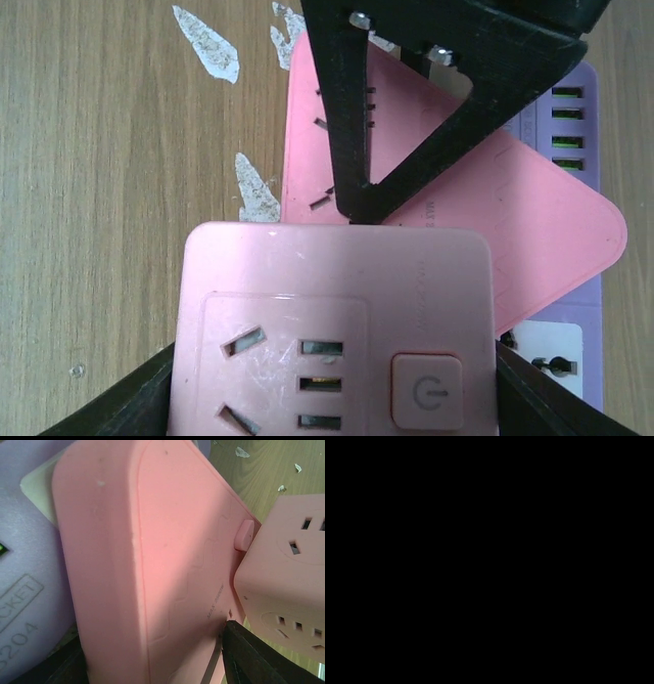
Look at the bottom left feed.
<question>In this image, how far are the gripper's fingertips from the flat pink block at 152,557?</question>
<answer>About 55 millimeters</answer>
